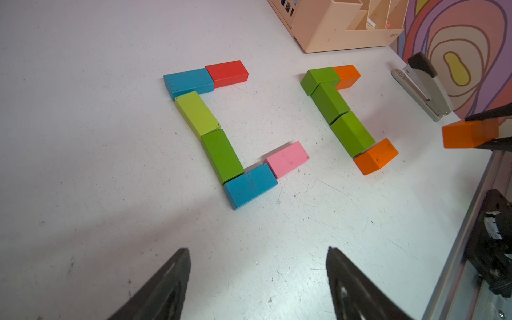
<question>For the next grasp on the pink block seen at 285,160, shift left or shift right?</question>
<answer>I'd say right.</answer>
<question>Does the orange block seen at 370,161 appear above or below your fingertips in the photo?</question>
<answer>The orange block seen at 370,161 appears above the fingertips in the photo.</answer>
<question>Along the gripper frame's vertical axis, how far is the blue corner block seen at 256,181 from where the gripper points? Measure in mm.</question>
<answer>Shift 31 millimetres down.</answer>
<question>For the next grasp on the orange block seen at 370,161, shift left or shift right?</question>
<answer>I'd say right.</answer>
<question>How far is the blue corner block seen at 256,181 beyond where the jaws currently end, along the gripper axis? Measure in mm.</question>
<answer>That'd be 114 millimetres.</answer>
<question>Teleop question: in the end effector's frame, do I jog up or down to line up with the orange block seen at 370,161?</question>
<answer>Shift down.</answer>
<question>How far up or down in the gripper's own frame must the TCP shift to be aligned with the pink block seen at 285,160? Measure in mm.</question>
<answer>Go 22 millimetres down.</answer>
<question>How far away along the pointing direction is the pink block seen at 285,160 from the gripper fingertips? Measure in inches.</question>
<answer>5.8 inches in the pointing direction.</answer>
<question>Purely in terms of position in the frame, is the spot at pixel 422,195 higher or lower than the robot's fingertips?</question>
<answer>The spot at pixel 422,195 is higher in the frame.</answer>
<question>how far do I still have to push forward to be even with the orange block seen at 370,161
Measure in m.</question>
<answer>The orange block seen at 370,161: 0.175 metres.</answer>
